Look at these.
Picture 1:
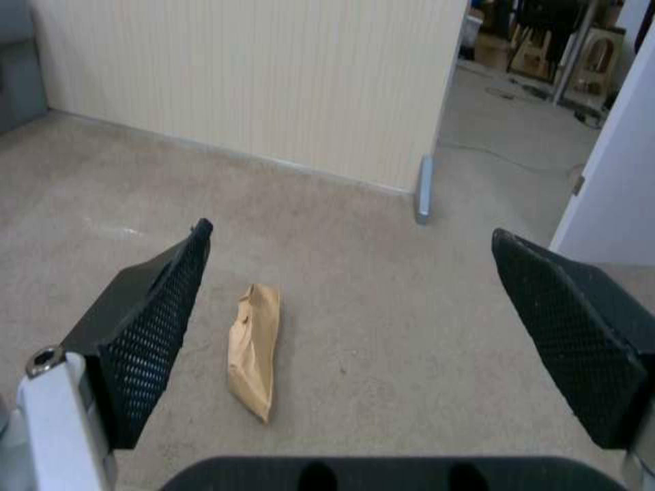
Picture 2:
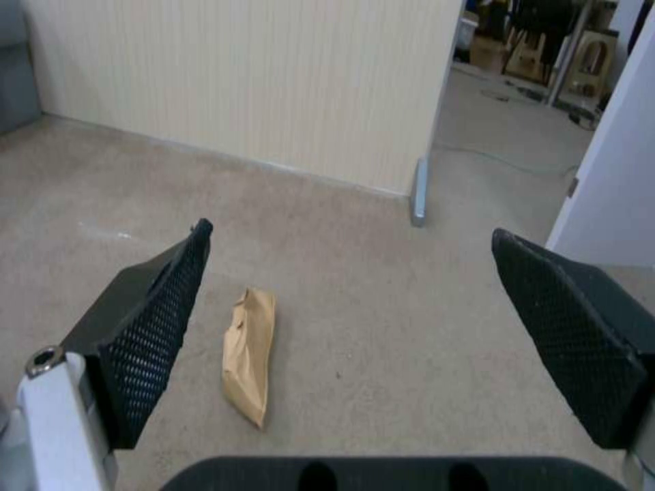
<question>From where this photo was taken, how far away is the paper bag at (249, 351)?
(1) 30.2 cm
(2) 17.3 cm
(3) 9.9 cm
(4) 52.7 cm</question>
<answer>4</answer>
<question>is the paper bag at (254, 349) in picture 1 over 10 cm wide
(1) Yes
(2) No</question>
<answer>2</answer>
